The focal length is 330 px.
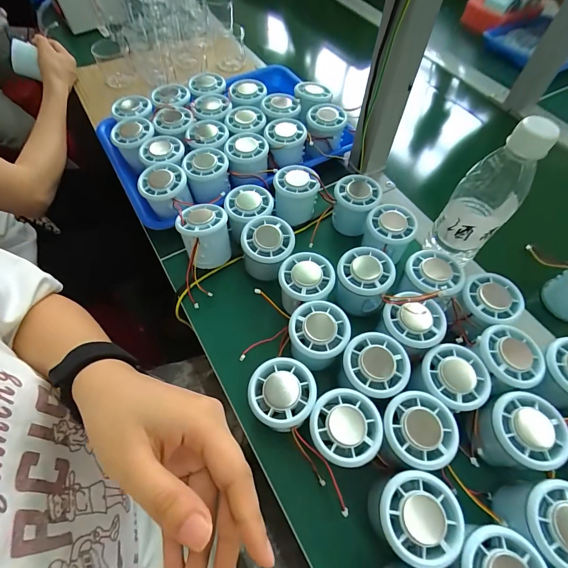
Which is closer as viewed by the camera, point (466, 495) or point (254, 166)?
point (466, 495)

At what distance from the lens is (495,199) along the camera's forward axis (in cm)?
35.9

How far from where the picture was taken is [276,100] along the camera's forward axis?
0.458 metres

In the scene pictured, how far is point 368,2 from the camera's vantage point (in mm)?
820

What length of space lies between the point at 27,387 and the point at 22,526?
0.290ft

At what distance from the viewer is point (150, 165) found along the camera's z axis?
41.2 cm

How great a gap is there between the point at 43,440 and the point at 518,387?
1.245 ft

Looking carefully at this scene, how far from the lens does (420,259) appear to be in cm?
34.4

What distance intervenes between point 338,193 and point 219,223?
5.69 inches

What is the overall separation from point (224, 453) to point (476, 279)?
0.289m

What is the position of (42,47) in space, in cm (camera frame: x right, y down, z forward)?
(-39.8, -39.0, 54.6)

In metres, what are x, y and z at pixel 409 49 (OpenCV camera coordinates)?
(0.117, -0.218, 0.307)

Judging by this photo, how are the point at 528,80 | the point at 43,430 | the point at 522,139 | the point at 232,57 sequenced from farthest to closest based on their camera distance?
the point at 232,57 → the point at 528,80 → the point at 522,139 → the point at 43,430

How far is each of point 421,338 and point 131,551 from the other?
31.7 centimetres

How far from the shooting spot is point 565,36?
0.448 metres

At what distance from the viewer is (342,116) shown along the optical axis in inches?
17.63

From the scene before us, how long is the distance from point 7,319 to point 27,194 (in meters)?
0.258

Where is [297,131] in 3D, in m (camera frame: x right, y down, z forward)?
(0.018, -0.202, 0.439)

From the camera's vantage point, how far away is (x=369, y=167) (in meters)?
0.464

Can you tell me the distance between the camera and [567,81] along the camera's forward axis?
60.8cm

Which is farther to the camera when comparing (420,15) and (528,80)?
(528,80)

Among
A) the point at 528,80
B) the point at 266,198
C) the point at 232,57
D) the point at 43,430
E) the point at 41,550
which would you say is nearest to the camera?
the point at 41,550

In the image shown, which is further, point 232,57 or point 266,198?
point 232,57
